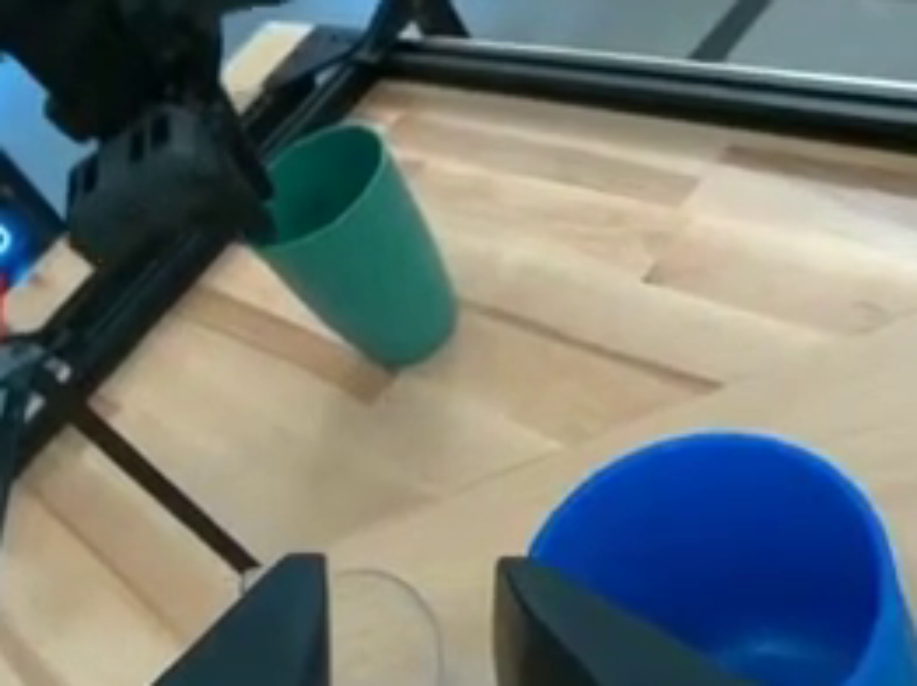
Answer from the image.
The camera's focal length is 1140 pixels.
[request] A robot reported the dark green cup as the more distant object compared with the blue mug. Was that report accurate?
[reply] yes
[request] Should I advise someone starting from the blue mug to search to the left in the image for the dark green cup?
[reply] yes
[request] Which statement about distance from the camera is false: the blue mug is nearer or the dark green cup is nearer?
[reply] the dark green cup is nearer
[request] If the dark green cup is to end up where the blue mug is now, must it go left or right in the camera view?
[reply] right
